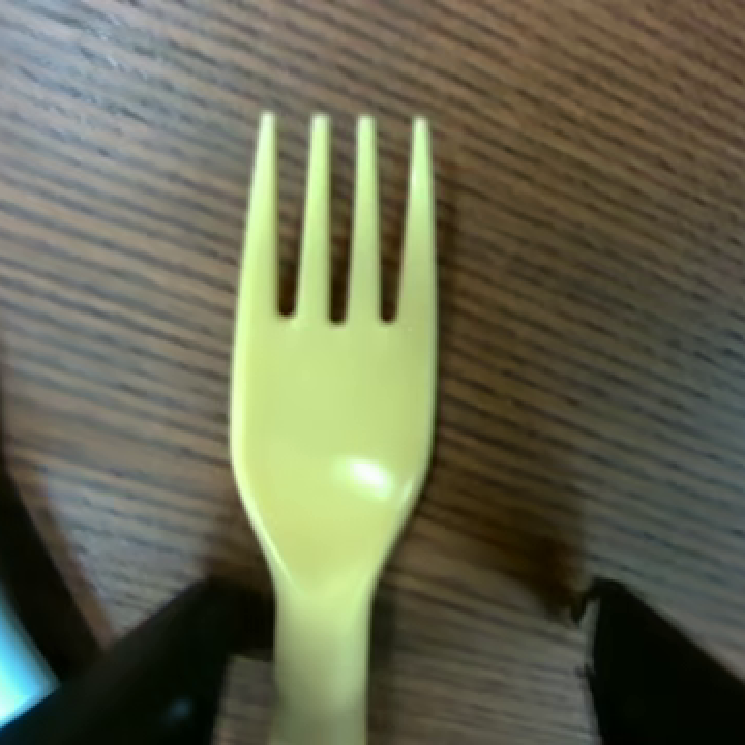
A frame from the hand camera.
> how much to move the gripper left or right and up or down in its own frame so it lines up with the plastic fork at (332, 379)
left: 0.9 cm, up: 3.4 cm
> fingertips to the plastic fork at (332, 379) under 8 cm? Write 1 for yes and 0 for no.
1
